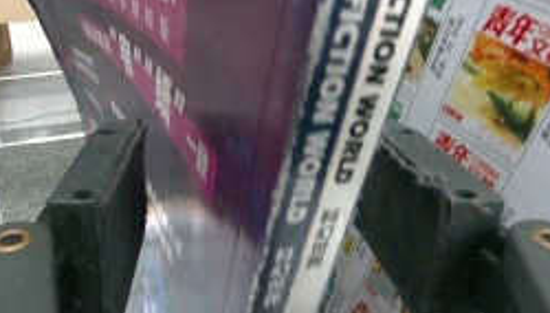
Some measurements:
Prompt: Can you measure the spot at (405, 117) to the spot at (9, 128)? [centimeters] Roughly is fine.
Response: 20 cm.

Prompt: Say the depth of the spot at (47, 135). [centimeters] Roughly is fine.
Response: 25 cm.

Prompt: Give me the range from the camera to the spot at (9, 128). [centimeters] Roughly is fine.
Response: 24 cm.

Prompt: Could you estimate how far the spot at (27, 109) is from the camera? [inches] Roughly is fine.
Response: 9 in.

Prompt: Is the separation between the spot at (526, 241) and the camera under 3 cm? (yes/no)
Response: No.

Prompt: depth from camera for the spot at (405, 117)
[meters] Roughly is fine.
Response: 0.15 m.

